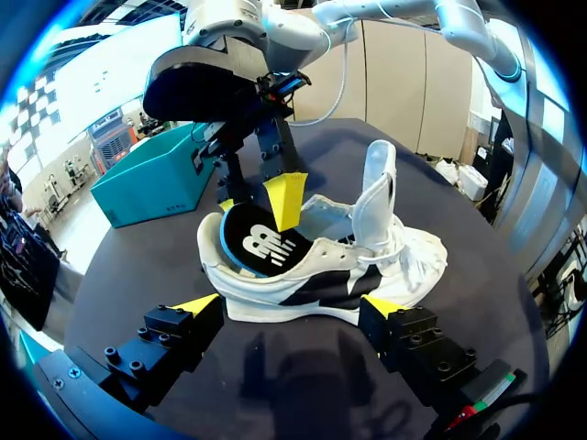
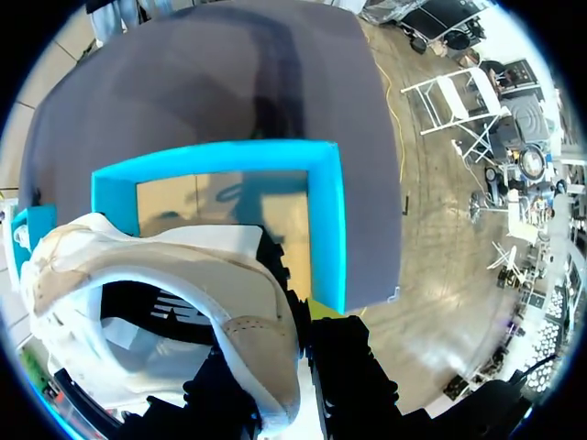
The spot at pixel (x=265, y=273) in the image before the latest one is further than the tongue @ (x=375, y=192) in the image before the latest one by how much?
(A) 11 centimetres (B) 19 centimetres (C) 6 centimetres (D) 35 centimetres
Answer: C
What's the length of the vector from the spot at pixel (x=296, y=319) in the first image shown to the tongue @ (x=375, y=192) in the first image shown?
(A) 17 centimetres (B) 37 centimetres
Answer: A
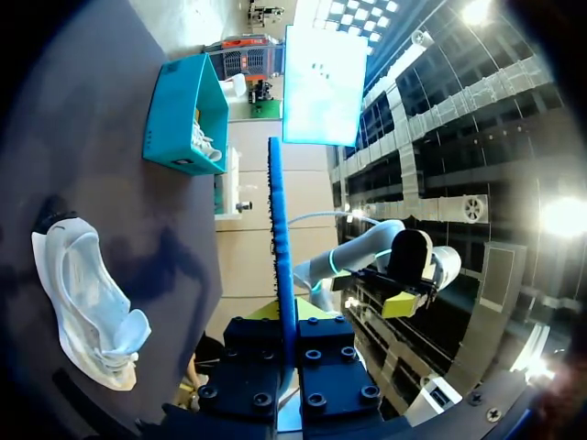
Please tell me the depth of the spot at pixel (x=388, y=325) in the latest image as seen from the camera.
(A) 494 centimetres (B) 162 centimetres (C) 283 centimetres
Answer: A
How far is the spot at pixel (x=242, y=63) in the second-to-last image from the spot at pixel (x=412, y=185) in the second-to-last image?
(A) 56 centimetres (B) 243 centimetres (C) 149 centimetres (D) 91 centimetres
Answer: C
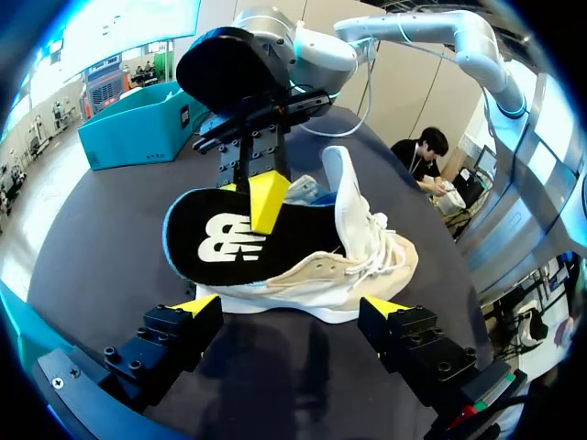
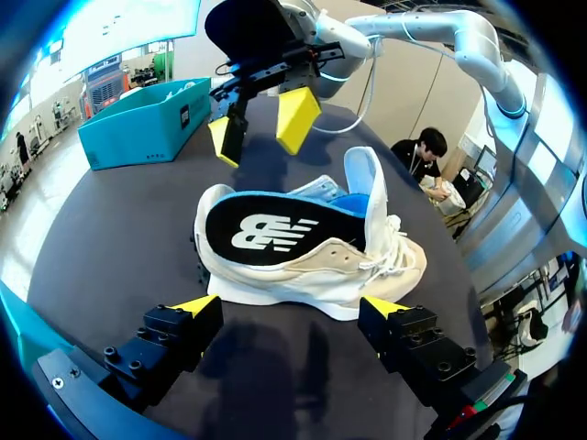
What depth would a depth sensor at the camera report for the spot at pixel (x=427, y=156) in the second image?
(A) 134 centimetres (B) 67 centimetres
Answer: A
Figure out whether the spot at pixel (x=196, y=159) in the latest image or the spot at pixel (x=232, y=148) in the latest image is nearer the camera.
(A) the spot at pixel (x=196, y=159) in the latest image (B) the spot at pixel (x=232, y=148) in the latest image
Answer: B
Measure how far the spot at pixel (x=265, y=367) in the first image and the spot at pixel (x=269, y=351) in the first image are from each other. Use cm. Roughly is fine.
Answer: 2 centimetres
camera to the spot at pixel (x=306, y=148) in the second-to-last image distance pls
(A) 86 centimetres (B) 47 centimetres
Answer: B
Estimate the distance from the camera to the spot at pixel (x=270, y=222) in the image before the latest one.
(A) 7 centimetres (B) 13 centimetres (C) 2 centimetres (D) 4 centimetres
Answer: B
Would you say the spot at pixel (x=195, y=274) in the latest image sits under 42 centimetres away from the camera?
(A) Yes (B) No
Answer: A
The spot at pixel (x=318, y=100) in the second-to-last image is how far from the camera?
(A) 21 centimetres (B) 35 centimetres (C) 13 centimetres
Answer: C
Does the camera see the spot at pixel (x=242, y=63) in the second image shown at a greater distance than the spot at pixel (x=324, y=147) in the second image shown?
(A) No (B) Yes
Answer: B
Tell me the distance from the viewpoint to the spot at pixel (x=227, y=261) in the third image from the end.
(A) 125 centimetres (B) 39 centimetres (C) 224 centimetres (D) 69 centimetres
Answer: C
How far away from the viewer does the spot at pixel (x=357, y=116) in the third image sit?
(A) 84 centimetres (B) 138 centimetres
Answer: B
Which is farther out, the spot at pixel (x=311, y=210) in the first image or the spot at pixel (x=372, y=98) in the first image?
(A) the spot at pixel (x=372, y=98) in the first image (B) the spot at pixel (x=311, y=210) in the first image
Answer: A
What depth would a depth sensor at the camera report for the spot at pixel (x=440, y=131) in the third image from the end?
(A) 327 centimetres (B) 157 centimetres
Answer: A
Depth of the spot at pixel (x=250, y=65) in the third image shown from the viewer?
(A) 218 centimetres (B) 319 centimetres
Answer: A
